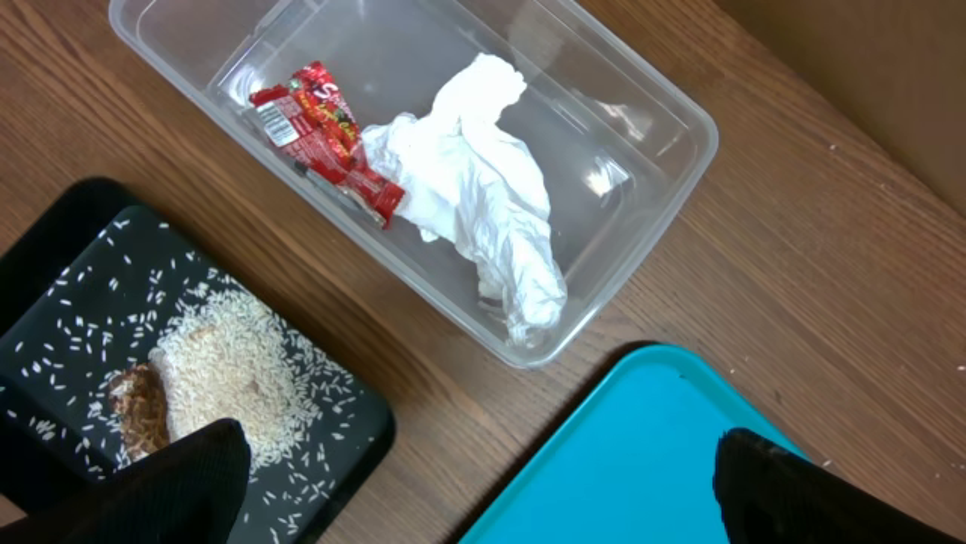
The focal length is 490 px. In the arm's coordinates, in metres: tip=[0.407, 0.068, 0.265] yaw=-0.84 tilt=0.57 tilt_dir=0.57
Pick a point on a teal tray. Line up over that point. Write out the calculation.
Teal tray: pixel (612, 485)
Where the gripper would land: (446, 359)
Error right in the image ~ 0.124 m
Error up in the image ~ -0.094 m
Image right, in the arm's axes = (cos(yaw), sin(yaw)) = (cos(-0.84), sin(-0.84)) = (0.667, -0.745)
Image up, in the arm's axes = (-sin(yaw), cos(yaw)) = (0.745, 0.667)
Move = error right * image right + error up * image up = 0.124 * (0.667, -0.745) + (-0.094) * (0.745, 0.667) = (0.013, -0.155) m
New position = tip + move = (0.407, 0.068) + (0.013, -0.155) = (0.420, -0.087) m
Length of the move = sqrt(0.013**2 + (-0.155)**2) = 0.156 m
Lined up already (within 0.02 m)? 0.156 >= 0.02, so no
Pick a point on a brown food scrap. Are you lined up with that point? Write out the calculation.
Brown food scrap: pixel (136, 387)
Where the gripper would land: (446, 359)
Error right in the image ~ -0.209 m
Error up in the image ~ -0.019 m
Image right, in the arm's axes = (cos(yaw), sin(yaw)) = (cos(-0.84), sin(-0.84)) = (0.667, -0.745)
Image up, in the arm's axes = (-sin(yaw), cos(yaw)) = (0.745, 0.667)
Move = error right * image right + error up * image up = -0.209 * (0.667, -0.745) + (-0.019) * (0.745, 0.667) = (-0.154, 0.143) m
New position = tip + move = (0.407, 0.068) + (-0.154, 0.143) = (0.253, 0.211) m
Length of the move = sqrt((-0.154)**2 + 0.143**2) = 0.210 m
Lined up (within 0.02 m)? 0.210 >= 0.02, so no
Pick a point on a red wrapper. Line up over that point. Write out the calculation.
Red wrapper: pixel (304, 112)
Where the gripper would land: (446, 359)
Error right in the image ~ -0.105 m
Error up in the image ~ 0.175 m
Image right, in the arm's axes = (cos(yaw), sin(yaw)) = (cos(-0.84), sin(-0.84)) = (0.667, -0.745)
Image up, in the arm's axes = (-sin(yaw), cos(yaw)) = (0.745, 0.667)
Move = error right * image right + error up * image up = -0.105 * (0.667, -0.745) + 0.175 * (0.745, 0.667) = (0.060, 0.195) m
New position = tip + move = (0.407, 0.068) + (0.060, 0.195) = (0.467, 0.263) m
Length of the move = sqrt(0.060**2 + 0.195**2) = 0.204 m
Lined up already (within 0.02 m)? 0.204 >= 0.02, so no
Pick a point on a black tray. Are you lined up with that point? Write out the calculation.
Black tray: pixel (76, 269)
Where the gripper would land: (446, 359)
Error right in the image ~ -0.265 m
Error up in the image ~ 0.062 m
Image right, in the arm's axes = (cos(yaw), sin(yaw)) = (cos(-0.84), sin(-0.84)) = (0.667, -0.745)
Image up, in the arm's axes = (-sin(yaw), cos(yaw)) = (0.745, 0.667)
Move = error right * image right + error up * image up = -0.265 * (0.667, -0.745) + 0.062 * (0.745, 0.667) = (-0.131, 0.239) m
New position = tip + move = (0.407, 0.068) + (-0.131, 0.239) = (0.276, 0.307) m
Length of the move = sqrt((-0.131)**2 + 0.239**2) = 0.273 m
Lined up (within 0.02 m)? 0.273 >= 0.02, so no
